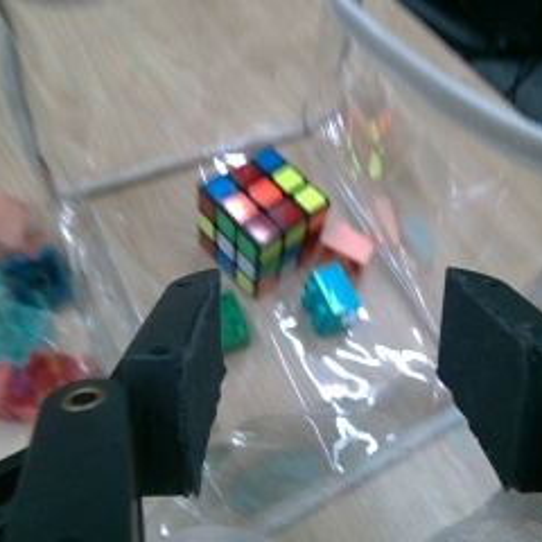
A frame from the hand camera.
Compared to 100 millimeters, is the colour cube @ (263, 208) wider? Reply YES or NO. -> NO
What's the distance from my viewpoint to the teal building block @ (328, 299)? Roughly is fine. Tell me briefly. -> The teal building block @ (328, 299) sits 279 millimeters from the camera.
